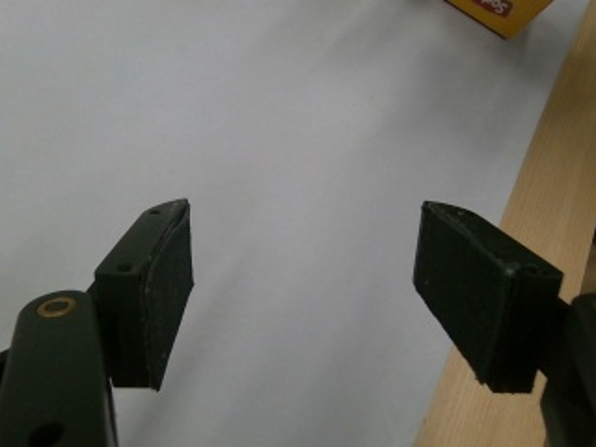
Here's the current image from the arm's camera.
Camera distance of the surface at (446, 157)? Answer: Around 233 millimeters.
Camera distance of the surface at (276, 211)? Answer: Around 188 millimeters.
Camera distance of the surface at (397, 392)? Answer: Around 178 millimeters.
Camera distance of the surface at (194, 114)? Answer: Around 190 millimeters.
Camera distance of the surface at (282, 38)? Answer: Around 224 millimeters.
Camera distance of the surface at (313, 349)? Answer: Around 172 millimeters.
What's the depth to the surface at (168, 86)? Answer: Around 191 millimeters.
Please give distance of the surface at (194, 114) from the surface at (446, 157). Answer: Around 139 millimeters.
